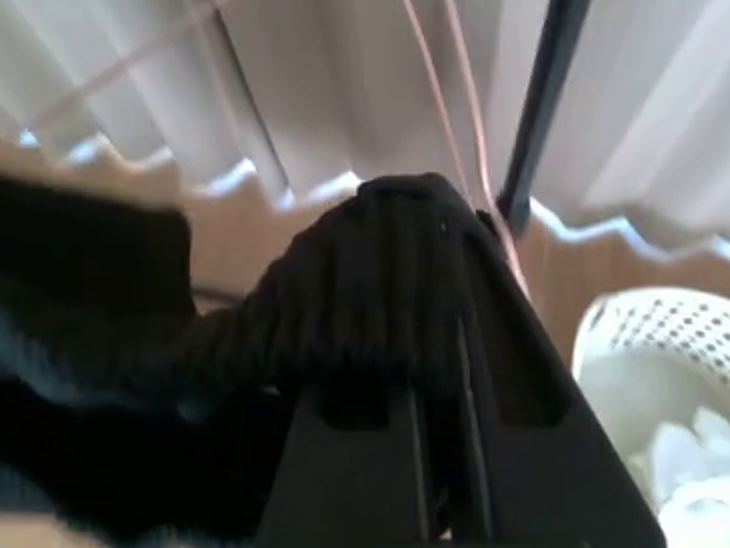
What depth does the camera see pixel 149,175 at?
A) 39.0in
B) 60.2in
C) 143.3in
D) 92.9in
B)
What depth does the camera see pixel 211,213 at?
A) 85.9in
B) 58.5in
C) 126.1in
B)
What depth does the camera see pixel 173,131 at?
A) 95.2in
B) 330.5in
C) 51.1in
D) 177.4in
C)
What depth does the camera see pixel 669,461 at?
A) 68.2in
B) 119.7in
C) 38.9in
C)
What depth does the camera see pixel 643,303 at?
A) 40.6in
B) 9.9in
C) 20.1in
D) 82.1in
A)
